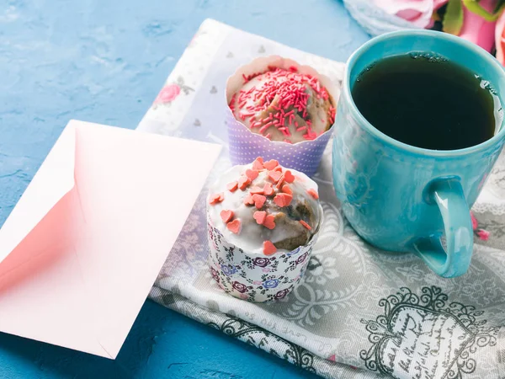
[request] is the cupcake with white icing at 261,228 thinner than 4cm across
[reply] No
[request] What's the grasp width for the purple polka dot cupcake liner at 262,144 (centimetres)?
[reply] About 6.4cm, judging by the image.
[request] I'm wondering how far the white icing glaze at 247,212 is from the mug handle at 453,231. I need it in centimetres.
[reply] It's about 9.5cm.
